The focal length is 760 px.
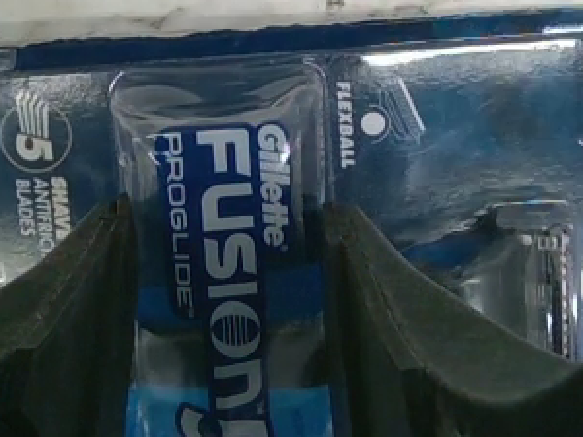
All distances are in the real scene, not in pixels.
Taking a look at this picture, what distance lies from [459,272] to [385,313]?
7.5 cm

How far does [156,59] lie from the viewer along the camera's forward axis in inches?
6.10

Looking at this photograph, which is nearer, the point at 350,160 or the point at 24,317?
the point at 24,317

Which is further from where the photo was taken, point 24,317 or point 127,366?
point 127,366

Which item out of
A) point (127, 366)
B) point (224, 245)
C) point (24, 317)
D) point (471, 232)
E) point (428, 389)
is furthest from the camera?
point (471, 232)

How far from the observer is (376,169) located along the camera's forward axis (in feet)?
0.52

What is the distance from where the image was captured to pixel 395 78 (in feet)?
0.51

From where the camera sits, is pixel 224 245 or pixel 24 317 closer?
pixel 24 317

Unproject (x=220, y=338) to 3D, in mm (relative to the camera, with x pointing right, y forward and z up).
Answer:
(-13, 145, -22)

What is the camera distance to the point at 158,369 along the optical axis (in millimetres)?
146

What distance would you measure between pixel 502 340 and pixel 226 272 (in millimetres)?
69

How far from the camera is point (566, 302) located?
6.57 inches

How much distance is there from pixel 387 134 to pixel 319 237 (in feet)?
0.09

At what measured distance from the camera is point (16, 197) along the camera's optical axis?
0.528 ft

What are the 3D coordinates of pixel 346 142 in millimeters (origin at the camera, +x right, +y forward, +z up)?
(11, 157, 16)

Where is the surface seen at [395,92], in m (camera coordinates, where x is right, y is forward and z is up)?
(0.021, 0.156, 0.026)

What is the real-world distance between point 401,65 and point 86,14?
7.0cm

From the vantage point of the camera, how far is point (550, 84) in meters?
0.16

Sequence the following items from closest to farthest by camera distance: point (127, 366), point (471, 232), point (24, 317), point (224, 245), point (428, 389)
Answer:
point (428, 389) < point (24, 317) < point (127, 366) < point (224, 245) < point (471, 232)

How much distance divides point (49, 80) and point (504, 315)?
107 mm

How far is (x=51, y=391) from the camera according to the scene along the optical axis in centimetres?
8.0

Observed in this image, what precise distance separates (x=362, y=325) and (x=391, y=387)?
0.03 metres

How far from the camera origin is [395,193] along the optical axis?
0.528 feet
